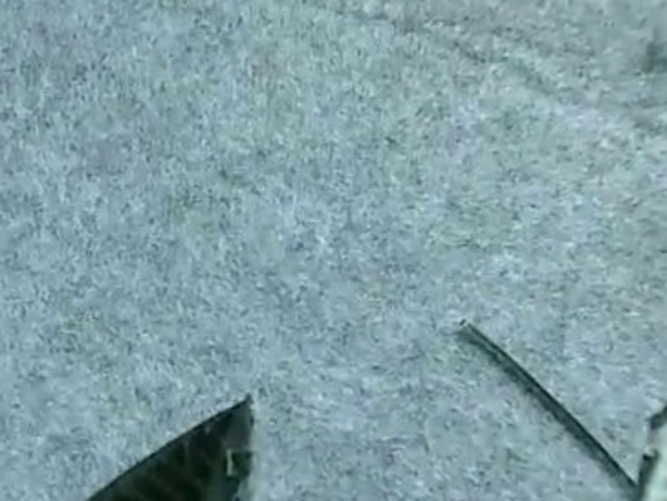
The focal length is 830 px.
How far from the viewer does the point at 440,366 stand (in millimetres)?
183

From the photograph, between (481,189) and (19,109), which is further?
(19,109)

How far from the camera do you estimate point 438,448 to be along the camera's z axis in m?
0.181

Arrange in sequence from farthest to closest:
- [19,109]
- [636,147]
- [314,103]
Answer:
1. [19,109]
2. [314,103]
3. [636,147]

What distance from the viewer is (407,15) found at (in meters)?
0.196

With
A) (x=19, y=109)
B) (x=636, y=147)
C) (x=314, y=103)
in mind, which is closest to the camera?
(x=636, y=147)

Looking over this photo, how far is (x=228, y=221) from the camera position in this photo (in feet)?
0.660

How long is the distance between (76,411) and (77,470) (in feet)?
0.049

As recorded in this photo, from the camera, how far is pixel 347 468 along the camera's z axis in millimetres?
186

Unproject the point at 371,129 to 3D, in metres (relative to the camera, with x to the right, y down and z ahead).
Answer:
(0.009, -0.028, 0.195)

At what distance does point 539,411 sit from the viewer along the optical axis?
0.579 ft

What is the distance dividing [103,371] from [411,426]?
0.260ft

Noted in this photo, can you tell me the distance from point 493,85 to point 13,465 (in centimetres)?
15.2

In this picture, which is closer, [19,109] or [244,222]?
[244,222]

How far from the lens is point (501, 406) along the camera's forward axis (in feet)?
0.586

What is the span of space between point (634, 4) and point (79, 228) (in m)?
0.140

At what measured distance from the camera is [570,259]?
0.179m

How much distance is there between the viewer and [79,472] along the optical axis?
0.669 feet

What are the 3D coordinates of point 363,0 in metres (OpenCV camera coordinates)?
(0.007, -0.058, 0.199)

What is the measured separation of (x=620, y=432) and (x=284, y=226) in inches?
3.38

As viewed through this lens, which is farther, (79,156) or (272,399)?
(79,156)

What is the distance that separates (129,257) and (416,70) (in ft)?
0.274

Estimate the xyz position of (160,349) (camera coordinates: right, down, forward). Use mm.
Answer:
(-43, 24, 202)
